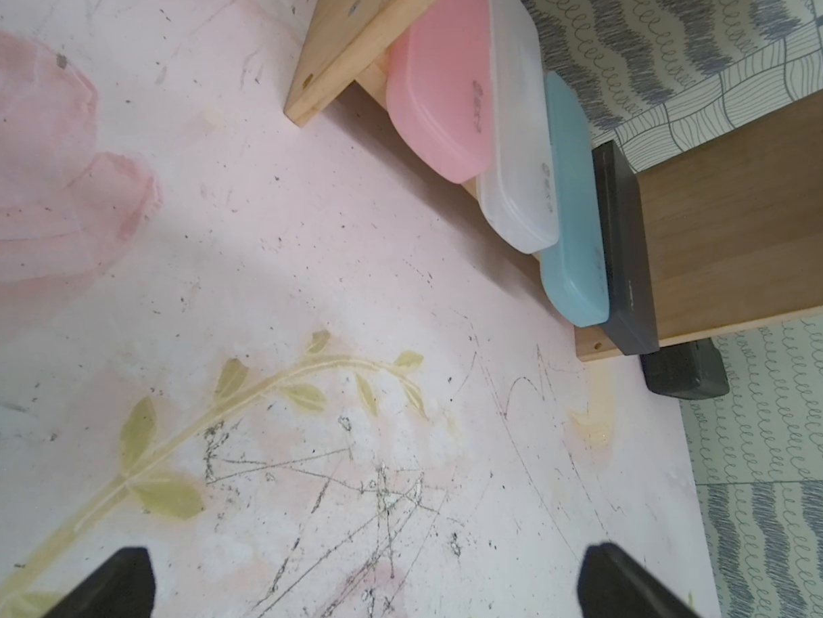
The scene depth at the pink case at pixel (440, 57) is 0.255 m.
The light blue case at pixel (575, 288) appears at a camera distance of 0.315 m.
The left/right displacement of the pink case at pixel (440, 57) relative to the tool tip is 0.041 m to the right.
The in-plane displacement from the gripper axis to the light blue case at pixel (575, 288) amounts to 0.145 m to the right and 0.040 m down.
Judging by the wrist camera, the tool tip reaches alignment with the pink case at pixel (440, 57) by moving up.
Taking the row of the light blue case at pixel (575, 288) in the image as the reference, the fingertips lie below it.
